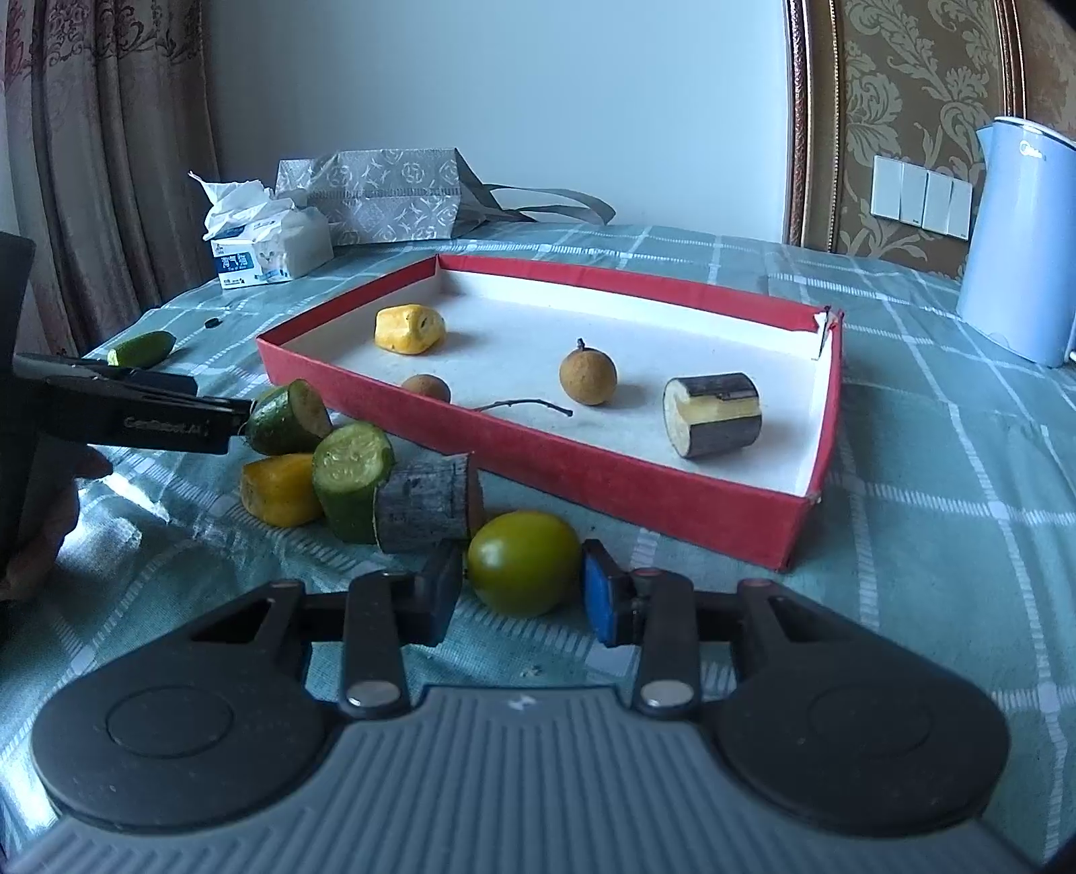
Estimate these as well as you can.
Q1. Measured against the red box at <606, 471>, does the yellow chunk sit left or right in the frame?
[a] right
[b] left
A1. b

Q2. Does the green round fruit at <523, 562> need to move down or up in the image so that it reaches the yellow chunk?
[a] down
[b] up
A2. b

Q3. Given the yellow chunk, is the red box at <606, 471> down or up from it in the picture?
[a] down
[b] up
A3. a

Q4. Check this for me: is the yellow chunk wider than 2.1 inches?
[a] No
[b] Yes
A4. a

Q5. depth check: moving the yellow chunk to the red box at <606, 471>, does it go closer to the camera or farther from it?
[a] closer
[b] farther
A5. a

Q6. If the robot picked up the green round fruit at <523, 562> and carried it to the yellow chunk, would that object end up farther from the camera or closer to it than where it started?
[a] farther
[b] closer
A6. a

